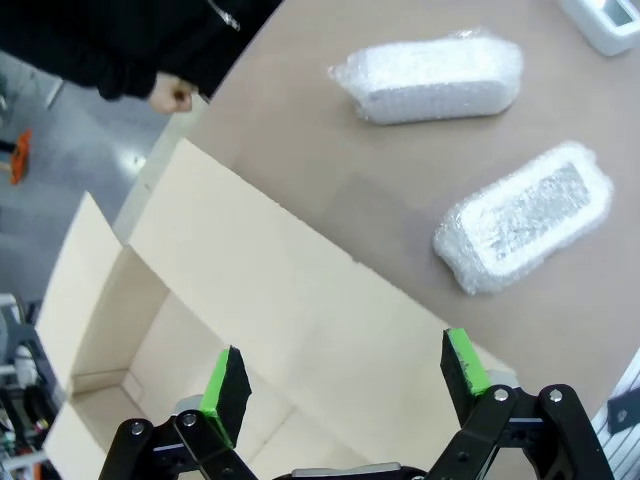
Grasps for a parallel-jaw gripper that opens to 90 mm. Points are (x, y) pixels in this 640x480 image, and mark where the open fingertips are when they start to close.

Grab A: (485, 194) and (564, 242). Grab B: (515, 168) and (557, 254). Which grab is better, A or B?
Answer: B

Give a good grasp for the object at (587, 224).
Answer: [[501, 176], [549, 260]]

